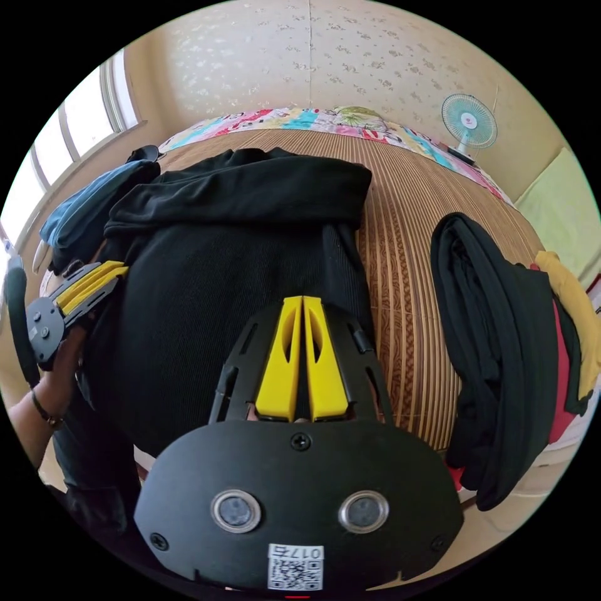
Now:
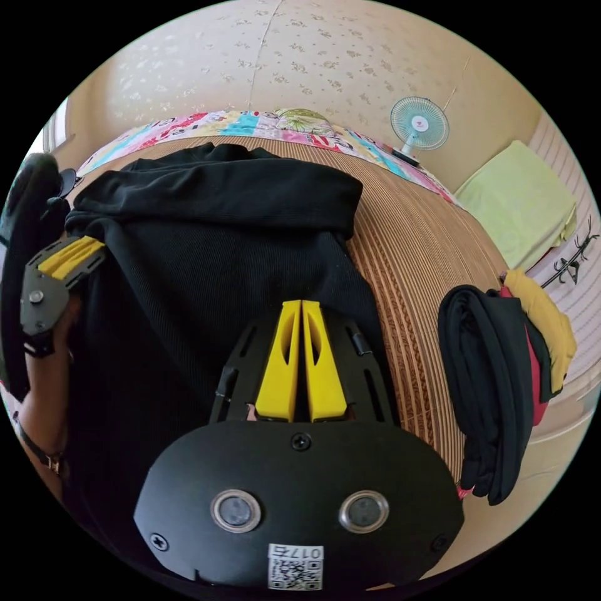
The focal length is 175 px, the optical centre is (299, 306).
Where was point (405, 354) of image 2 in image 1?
[390, 261]
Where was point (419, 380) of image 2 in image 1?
[403, 285]
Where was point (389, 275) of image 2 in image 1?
[392, 216]
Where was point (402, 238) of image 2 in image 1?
[419, 200]
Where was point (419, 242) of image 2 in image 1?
[438, 207]
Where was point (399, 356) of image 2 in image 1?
[383, 261]
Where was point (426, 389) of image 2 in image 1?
[410, 296]
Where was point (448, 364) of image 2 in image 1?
[439, 283]
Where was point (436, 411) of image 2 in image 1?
[422, 323]
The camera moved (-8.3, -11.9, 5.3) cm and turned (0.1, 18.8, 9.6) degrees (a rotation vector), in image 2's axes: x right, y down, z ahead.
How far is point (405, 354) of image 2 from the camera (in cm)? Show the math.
Same point in image 1: (390, 261)
Lens distortion: too large to triangulate
Estimated depth ≈ 16.8 cm
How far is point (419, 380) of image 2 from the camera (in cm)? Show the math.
Same point in image 1: (403, 285)
Lens distortion: too large to triangulate
Estimated depth ≈ 15.6 cm
